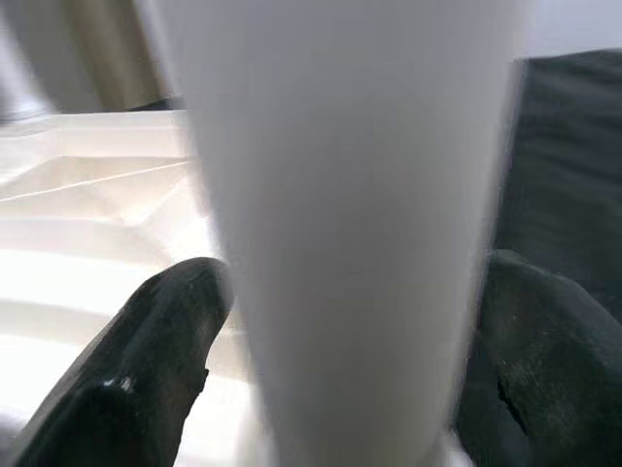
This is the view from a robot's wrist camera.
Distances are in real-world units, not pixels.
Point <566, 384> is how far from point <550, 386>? 3 mm
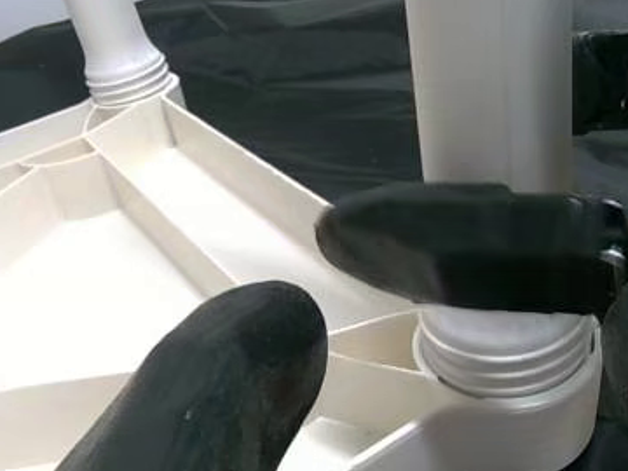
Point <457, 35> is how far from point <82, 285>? 212 mm
